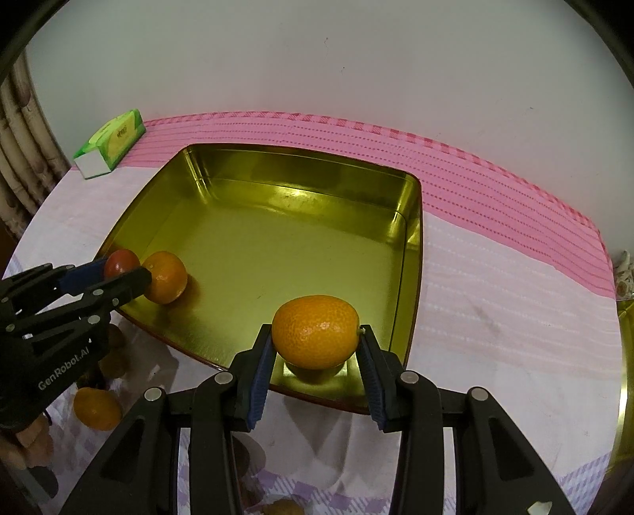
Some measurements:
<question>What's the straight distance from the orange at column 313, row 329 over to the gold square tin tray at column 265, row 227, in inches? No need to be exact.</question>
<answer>5in</answer>
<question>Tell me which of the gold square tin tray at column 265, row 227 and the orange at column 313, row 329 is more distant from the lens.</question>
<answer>the gold square tin tray</answer>
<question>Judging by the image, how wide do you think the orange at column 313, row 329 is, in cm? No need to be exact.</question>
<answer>4cm</answer>
